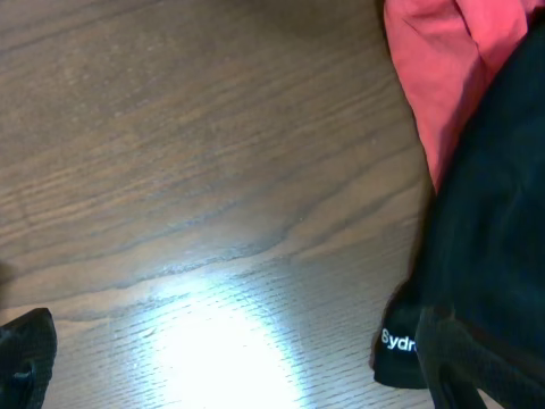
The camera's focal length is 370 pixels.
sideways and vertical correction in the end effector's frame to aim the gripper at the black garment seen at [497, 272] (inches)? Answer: Right: 6.8 in / down: 2.7 in.
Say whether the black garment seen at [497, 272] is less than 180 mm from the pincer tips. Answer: No.
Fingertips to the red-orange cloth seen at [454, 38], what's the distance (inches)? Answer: 9.3 in.
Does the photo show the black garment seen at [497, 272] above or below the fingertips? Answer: Above.
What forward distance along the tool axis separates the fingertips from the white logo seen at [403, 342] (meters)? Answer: 0.119 m.
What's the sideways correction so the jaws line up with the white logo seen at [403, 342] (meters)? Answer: Right: 0.117 m.
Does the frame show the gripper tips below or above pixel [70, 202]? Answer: Below.
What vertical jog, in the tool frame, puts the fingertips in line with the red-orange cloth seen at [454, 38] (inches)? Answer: Up: 2.8 in.
